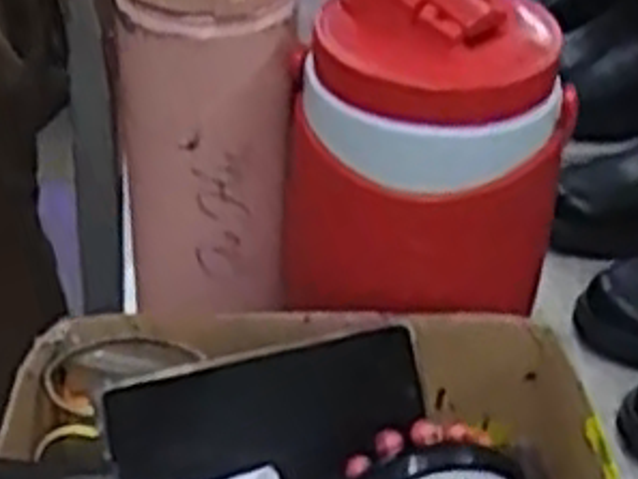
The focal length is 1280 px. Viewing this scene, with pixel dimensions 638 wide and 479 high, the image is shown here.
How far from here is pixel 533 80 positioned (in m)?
0.62

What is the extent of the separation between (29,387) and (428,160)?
0.22 m

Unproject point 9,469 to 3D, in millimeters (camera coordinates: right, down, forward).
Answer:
(-130, 96, 530)

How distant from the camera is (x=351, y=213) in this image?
739 millimetres

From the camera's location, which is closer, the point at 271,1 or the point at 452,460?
the point at 452,460

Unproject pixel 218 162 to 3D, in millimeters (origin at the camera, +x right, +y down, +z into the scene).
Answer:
(-53, -40, 680)

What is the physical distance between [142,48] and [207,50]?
36mm

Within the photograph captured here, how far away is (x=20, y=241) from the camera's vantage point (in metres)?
1.40

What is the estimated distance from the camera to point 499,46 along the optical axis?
63.7 cm

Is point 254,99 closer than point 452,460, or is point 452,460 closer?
point 452,460

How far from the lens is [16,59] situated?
1161 mm

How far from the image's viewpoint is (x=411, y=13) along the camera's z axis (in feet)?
2.08

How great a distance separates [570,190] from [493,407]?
0.975 ft

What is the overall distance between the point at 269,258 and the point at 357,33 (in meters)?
0.14

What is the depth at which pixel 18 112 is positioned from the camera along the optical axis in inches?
47.37

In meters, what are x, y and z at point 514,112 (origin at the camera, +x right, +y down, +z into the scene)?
(0.093, -0.060, 0.622)

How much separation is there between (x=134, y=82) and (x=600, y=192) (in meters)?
0.38

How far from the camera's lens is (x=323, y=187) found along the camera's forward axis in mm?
733

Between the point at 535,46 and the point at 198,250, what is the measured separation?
0.21m

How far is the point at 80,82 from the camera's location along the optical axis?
33.37 inches
